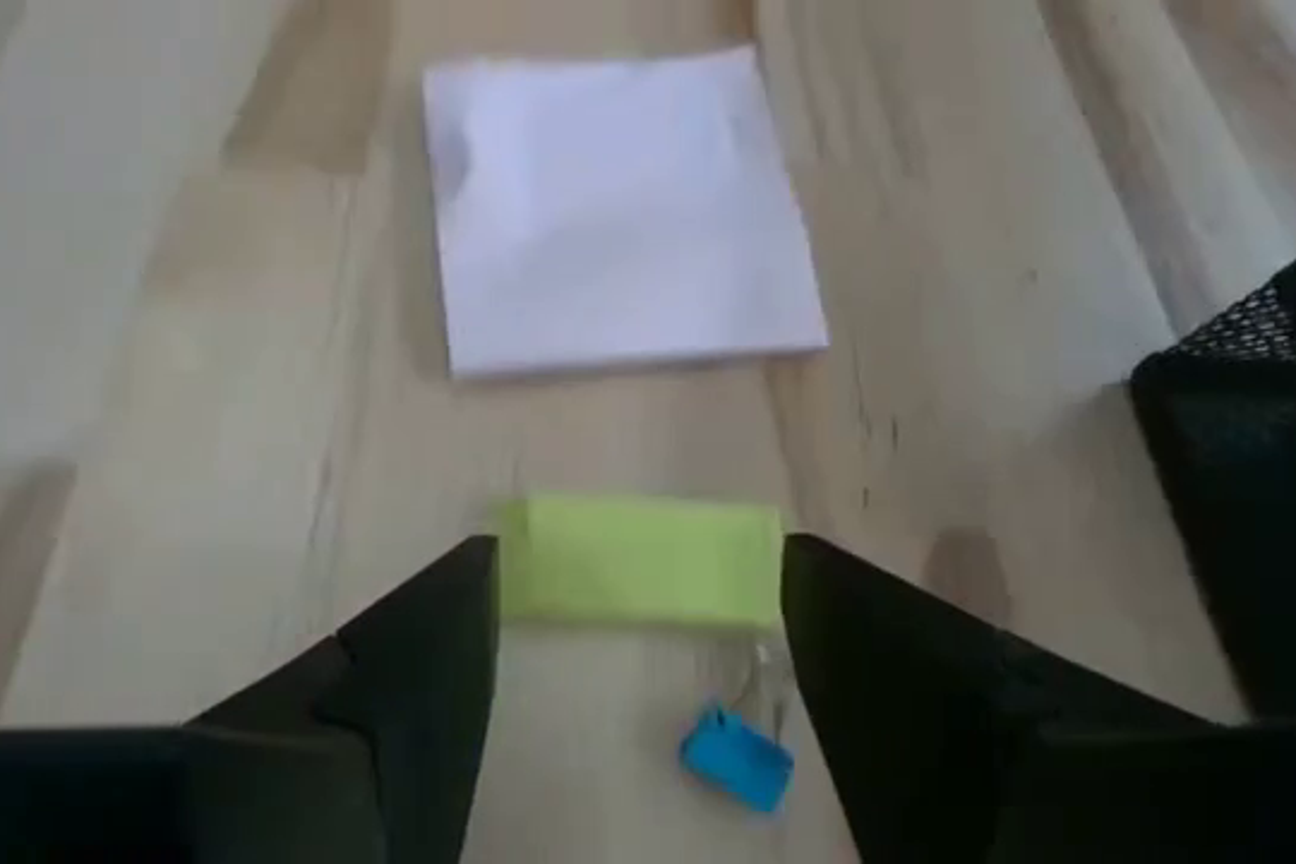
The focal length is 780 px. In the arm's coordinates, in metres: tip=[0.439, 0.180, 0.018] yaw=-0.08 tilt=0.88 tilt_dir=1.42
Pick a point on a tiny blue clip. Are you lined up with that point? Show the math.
Tiny blue clip: at (735, 754)
Going straight down, the gripper lands at: (632, 607)
Error right in the image: about 0.015 m
Error up in the image: about -0.022 m
Image right, in the arm's axes = (cos(yaw), sin(yaw)) = (cos(-0.08), sin(-0.08)) = (0.997, -0.080)
Image up, in the arm's axes = (-sin(yaw), cos(yaw)) = (0.080, 0.997)
Move = error right * image right + error up * image up = 0.015 * (0.997, -0.080) + (-0.022) * (0.080, 0.997) = (0.013, -0.023) m
Goal = tip + move = (0.439, 0.180) + (0.013, -0.023) = (0.452, 0.157) m
Length of the move = sqrt(0.013^2 + (-0.023)^2) = 0.026 m
Lined up (within 0.02 m)? 0.026 >= 0.02, so no
